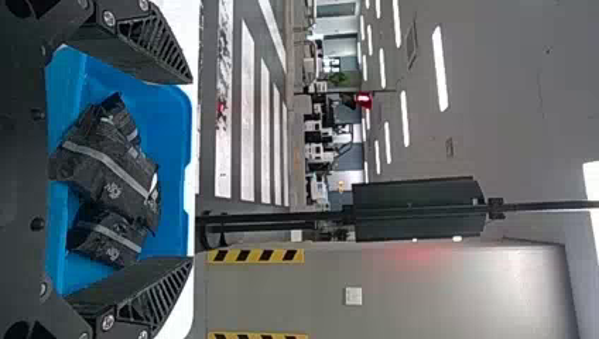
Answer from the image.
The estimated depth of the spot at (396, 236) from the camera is 1.76m.
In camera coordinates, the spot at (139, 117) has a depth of 0.51m.
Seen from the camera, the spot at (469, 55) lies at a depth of 3.59m.
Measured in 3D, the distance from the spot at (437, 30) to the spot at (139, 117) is 4.90m.
